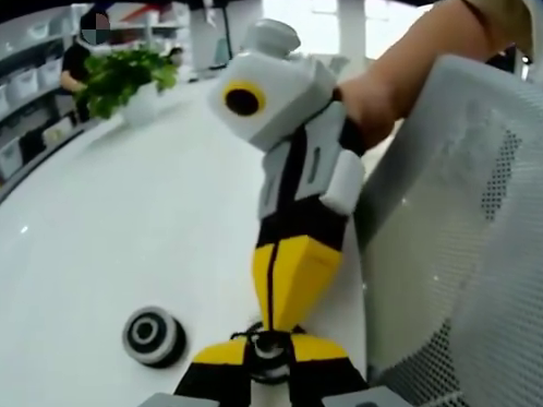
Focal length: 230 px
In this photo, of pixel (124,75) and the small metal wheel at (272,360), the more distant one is pixel (124,75).
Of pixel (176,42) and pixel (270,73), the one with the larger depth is pixel (176,42).
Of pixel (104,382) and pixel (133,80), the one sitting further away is pixel (133,80).
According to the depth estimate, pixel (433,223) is 154 mm from the camera.
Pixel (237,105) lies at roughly 141 mm from the camera.
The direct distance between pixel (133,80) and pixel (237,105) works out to 628 mm.
